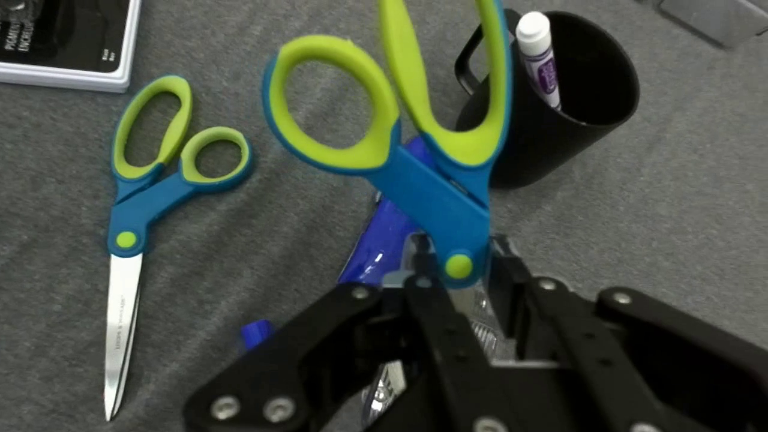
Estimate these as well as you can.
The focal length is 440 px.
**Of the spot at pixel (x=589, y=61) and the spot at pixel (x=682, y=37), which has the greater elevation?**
the spot at pixel (x=589, y=61)

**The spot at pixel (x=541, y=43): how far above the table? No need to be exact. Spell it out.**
thirteen centimetres

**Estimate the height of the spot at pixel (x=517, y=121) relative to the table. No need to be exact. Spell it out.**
eight centimetres

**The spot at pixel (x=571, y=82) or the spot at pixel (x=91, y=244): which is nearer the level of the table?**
the spot at pixel (x=91, y=244)

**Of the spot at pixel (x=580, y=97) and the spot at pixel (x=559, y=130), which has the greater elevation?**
the spot at pixel (x=559, y=130)

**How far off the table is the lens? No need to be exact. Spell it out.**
twenty-eight centimetres

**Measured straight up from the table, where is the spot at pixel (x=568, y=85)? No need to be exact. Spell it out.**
seven centimetres

